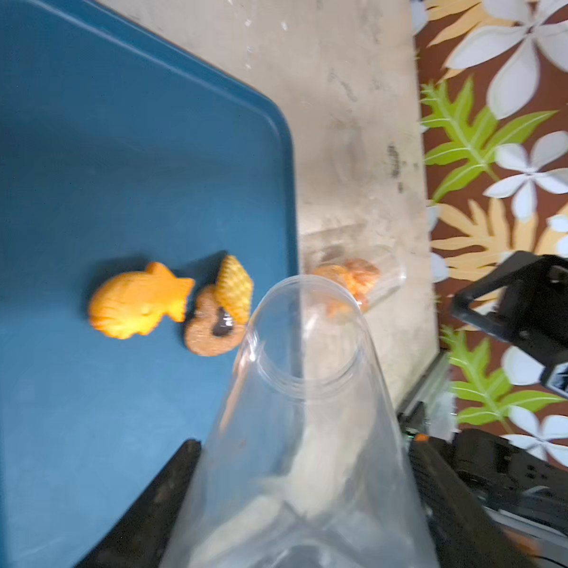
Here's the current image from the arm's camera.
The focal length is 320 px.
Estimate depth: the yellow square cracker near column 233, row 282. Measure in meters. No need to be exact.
0.23
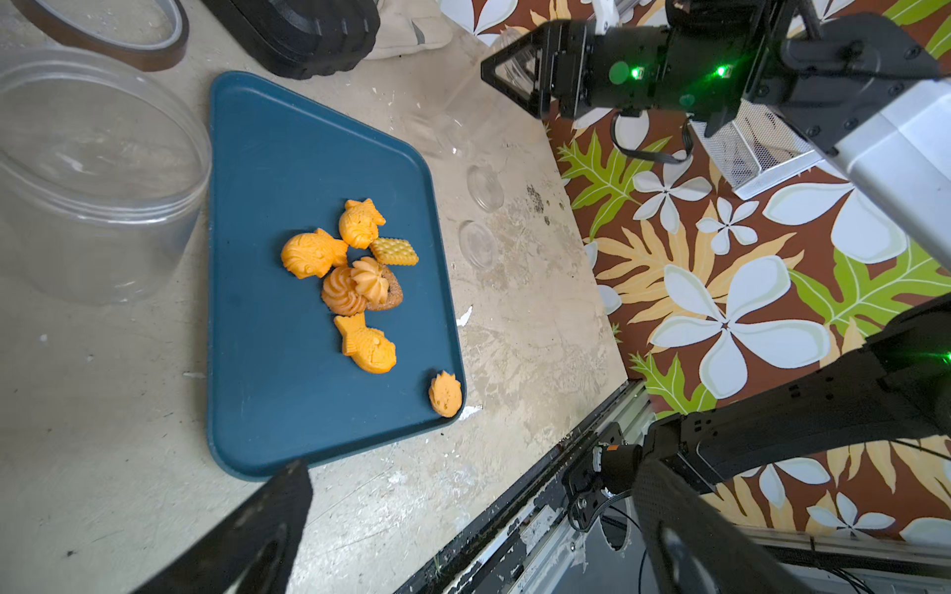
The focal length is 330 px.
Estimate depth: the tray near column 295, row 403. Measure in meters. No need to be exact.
0.25
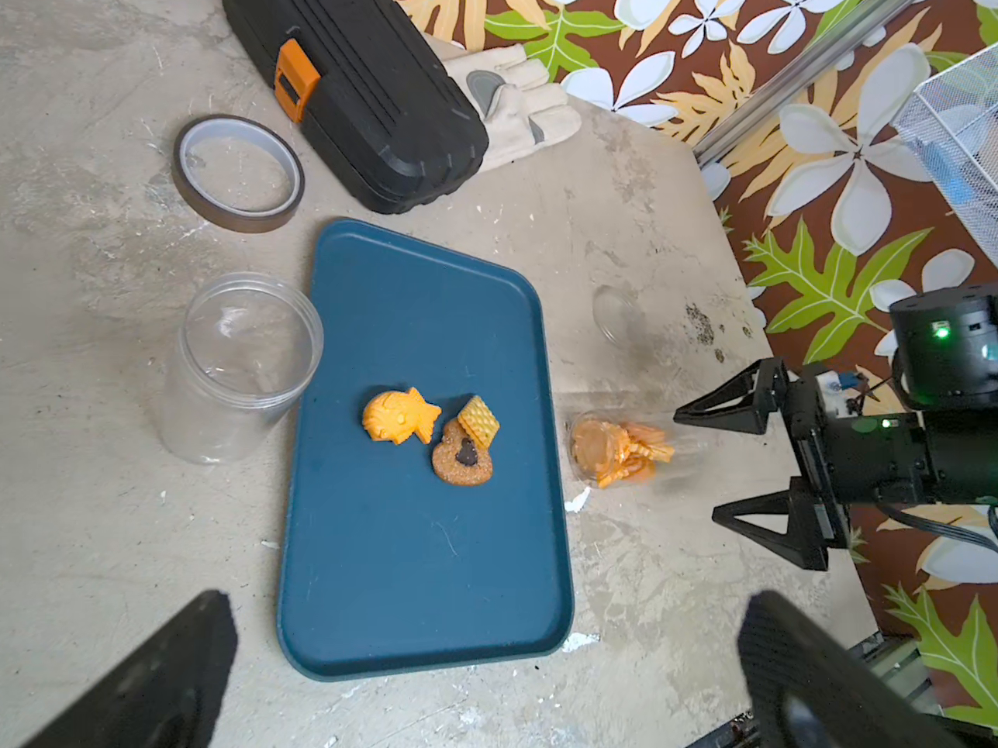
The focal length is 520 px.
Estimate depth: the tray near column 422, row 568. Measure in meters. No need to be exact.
0.36
